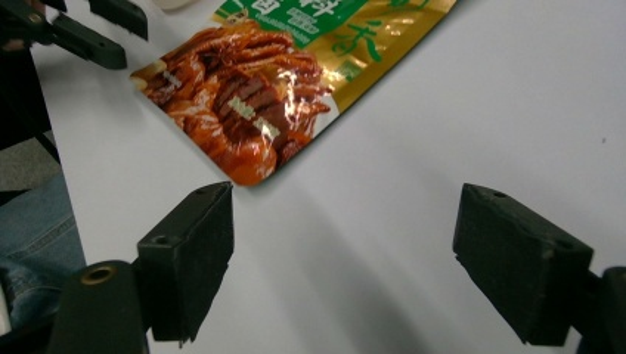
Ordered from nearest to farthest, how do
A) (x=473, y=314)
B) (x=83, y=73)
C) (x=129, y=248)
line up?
(x=473, y=314), (x=129, y=248), (x=83, y=73)

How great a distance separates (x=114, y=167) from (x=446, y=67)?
22.5 centimetres

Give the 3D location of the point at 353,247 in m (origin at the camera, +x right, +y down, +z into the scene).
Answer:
(0.019, 0.033, 0.149)

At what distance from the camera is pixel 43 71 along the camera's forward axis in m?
0.311

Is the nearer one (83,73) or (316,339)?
(316,339)

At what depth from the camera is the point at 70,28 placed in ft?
0.669

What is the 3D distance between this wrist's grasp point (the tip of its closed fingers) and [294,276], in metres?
0.056

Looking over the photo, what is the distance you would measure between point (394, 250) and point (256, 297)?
6.7 centimetres

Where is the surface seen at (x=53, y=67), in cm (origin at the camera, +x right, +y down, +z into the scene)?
(-25.3, -10.7, 31.1)

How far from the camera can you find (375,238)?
0.489 feet

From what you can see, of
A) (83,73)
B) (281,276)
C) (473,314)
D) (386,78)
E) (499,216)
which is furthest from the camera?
(83,73)

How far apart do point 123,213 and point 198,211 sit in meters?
0.143

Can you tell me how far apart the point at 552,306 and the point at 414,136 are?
119mm

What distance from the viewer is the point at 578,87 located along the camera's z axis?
167 millimetres

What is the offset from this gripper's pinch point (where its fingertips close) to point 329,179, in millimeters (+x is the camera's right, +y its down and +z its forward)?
(0, -5, 59)

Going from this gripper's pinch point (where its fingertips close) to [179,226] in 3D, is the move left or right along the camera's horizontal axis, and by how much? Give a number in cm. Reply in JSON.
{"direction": "left", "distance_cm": 3.9}

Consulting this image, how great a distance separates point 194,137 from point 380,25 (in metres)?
0.147

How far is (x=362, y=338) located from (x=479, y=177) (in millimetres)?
92

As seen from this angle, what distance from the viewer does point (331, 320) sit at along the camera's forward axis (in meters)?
0.135

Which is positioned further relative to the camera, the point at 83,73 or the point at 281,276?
the point at 83,73

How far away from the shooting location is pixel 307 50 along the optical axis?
21.8 cm

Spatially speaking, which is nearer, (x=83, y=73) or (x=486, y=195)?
(x=486, y=195)

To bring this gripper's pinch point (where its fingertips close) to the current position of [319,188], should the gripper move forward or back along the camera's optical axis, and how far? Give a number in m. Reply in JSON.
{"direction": "forward", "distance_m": 0.057}

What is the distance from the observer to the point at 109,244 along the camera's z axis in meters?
0.182

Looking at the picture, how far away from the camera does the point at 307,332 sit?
0.441 feet

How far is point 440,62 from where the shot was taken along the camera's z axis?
197mm

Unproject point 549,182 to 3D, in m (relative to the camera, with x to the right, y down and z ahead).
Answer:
(0.109, 0.002, 0.146)
